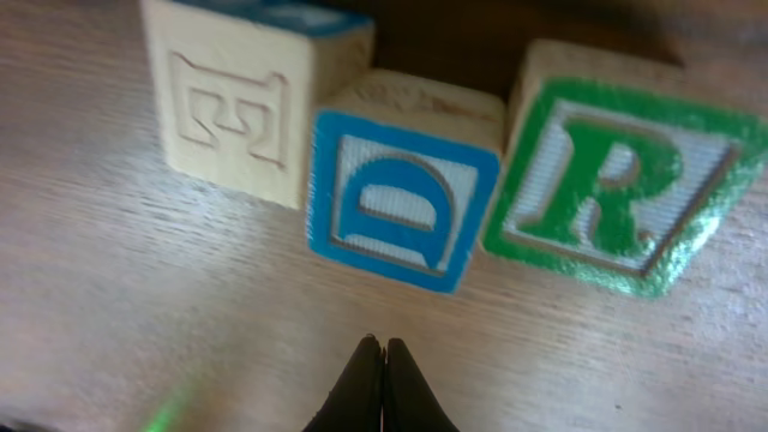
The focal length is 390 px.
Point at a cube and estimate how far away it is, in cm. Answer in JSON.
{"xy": [636, 160], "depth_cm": 5.1}
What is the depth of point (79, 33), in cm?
10.0
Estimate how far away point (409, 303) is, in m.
0.12
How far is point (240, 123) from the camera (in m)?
0.07
